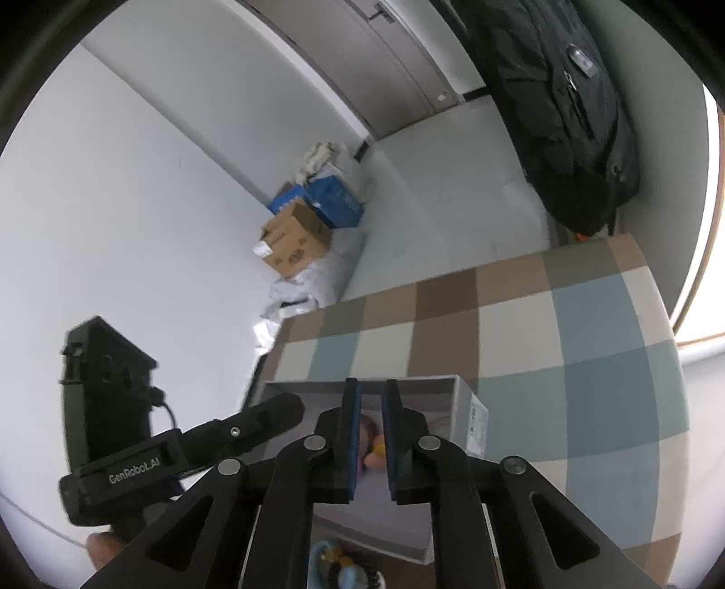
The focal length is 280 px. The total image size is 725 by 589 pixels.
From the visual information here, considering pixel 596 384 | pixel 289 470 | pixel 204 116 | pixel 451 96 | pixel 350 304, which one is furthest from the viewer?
pixel 451 96

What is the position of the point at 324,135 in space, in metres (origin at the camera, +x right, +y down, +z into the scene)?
(-0.336, -1.316, 1.723)

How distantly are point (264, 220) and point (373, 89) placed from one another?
1560 mm

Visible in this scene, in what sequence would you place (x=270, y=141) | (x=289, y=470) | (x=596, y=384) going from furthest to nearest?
(x=270, y=141) > (x=596, y=384) > (x=289, y=470)

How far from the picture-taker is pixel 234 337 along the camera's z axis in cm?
104.5

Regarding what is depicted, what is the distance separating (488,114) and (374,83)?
0.99 metres

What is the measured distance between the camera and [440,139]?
1.46 meters

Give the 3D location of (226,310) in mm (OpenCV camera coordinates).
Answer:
(-581, -20, 1030)

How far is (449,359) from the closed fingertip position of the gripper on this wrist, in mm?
104

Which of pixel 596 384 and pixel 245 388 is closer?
pixel 596 384

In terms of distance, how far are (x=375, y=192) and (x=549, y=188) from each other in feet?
4.36

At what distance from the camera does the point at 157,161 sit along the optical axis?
772 millimetres

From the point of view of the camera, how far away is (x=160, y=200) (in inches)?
31.67

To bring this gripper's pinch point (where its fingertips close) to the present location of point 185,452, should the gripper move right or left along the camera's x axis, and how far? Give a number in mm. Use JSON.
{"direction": "left", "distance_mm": 76}

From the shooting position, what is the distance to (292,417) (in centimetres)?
13.3

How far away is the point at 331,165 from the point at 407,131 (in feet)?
3.57

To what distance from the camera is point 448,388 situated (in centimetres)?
14.7

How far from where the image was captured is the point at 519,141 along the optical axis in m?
0.30

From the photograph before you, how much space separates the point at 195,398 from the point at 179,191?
832 millimetres

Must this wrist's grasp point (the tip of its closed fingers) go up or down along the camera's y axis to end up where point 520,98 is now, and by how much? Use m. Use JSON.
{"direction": "up", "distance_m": 0.280}

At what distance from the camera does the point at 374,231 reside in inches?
49.57

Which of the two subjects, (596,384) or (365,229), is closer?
(596,384)

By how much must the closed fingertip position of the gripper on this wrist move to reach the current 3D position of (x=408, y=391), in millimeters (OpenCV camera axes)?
(22, 10, 36)

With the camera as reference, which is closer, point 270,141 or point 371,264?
point 371,264

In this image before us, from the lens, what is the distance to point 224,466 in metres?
0.06

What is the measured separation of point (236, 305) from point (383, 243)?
0.67 m

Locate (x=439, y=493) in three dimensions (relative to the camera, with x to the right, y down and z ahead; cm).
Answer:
(1.7, 4.3, 5.6)
